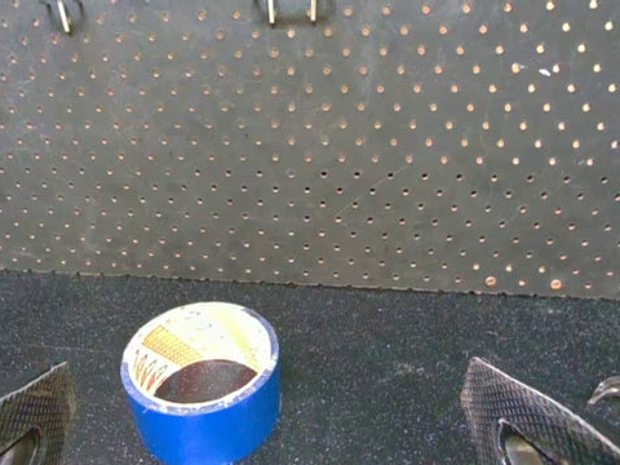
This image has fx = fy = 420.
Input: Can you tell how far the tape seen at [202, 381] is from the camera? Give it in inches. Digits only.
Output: 11.2
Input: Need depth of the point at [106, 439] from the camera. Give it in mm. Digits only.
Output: 243
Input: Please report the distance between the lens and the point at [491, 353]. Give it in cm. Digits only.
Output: 31.7
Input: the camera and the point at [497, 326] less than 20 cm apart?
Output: no
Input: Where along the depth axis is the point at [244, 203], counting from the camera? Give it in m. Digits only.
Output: 0.351
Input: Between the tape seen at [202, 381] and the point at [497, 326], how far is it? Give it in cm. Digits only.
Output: 22.8
